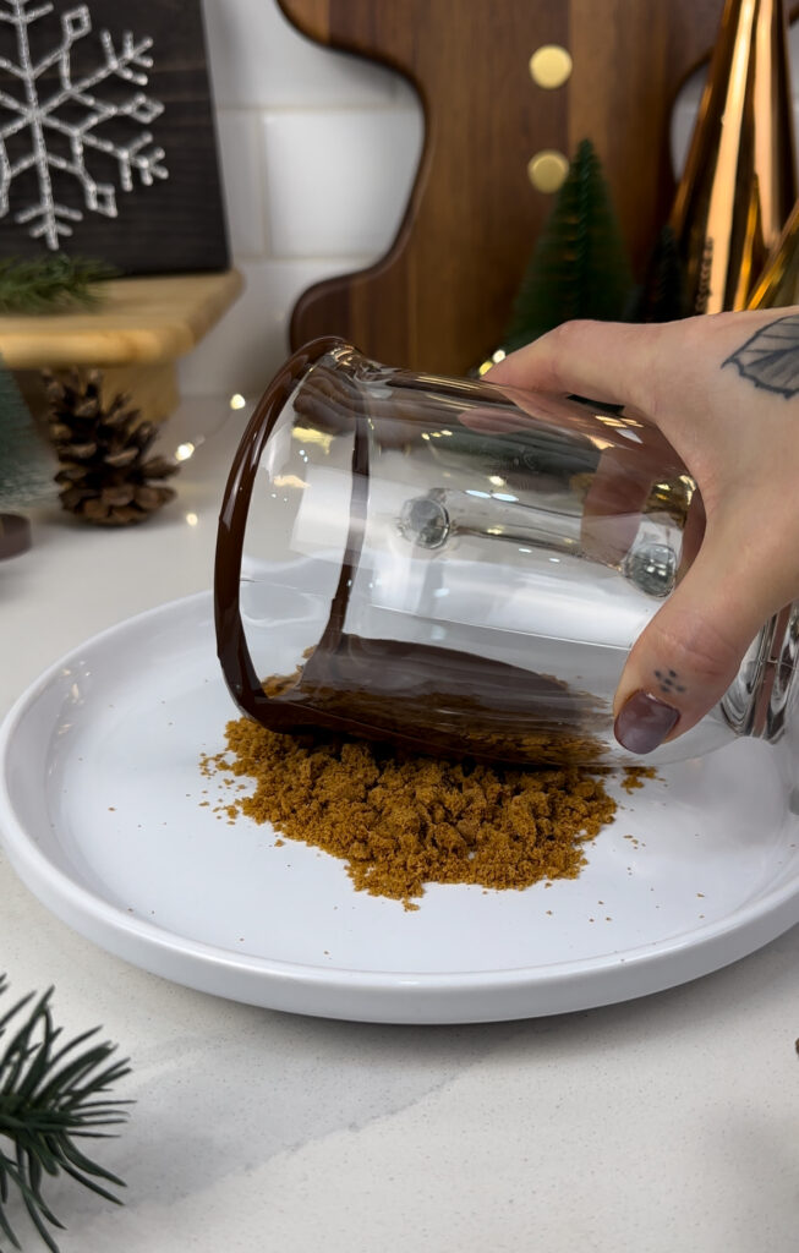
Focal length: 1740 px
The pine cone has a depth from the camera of 57 cm.
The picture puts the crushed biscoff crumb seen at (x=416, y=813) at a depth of 41 cm.
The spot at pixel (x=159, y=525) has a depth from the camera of 58 cm.
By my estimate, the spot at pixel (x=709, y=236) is 60 cm from the camera.
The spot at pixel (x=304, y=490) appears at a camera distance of 41 cm.
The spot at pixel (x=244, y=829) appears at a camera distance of 41 cm.
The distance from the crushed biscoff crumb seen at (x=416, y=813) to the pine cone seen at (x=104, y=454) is 22 cm.
